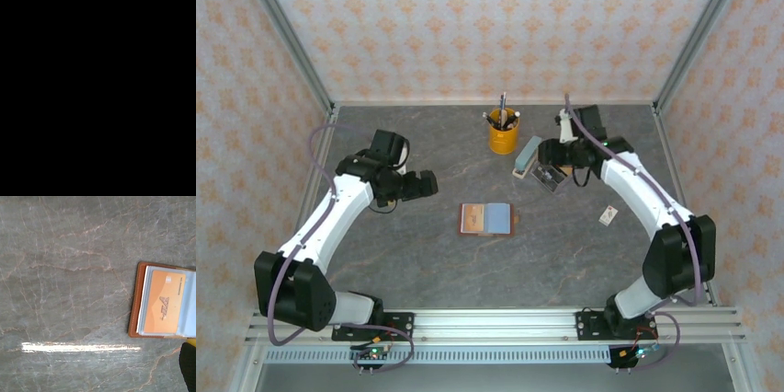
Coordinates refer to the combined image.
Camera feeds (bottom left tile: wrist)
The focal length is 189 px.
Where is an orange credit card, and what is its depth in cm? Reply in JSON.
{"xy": [163, 302], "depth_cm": 25.9}
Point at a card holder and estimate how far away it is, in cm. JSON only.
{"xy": [179, 303], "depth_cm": 26.6}
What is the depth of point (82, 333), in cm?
24.7
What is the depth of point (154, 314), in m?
0.257
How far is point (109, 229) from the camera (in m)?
0.239
